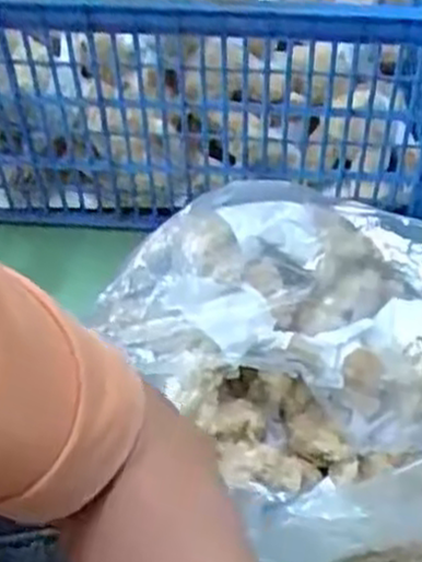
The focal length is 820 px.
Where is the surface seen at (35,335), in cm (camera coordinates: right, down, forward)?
(-7.4, 2.3, 35.2)

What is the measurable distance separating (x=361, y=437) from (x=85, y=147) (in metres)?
0.636

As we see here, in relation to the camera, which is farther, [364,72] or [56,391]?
[364,72]

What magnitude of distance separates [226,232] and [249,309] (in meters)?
0.099

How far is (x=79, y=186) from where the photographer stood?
1.325m

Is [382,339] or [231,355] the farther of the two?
[382,339]

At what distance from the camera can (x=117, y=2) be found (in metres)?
1.078

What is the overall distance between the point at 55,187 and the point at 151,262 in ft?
1.624

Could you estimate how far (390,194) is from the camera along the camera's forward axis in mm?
1329

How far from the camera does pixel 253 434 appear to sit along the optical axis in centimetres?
87.3

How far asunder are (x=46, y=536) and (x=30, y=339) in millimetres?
297

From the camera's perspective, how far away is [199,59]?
45.94 inches

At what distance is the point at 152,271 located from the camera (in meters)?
0.873

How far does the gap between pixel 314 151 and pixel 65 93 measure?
381 mm

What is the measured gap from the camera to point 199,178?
4.276ft

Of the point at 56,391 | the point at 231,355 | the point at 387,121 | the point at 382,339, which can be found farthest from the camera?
the point at 387,121

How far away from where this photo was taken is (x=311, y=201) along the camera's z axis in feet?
3.369

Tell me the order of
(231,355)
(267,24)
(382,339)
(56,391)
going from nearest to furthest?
(56,391)
(231,355)
(382,339)
(267,24)

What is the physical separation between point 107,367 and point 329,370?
544mm

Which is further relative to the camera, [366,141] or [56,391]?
[366,141]

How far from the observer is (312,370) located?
2.840 feet

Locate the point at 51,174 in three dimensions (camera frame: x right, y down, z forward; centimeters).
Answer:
(-25.1, -16.9, 131.8)

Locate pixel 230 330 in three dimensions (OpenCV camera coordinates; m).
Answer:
(0.021, 0.054, 0.881)
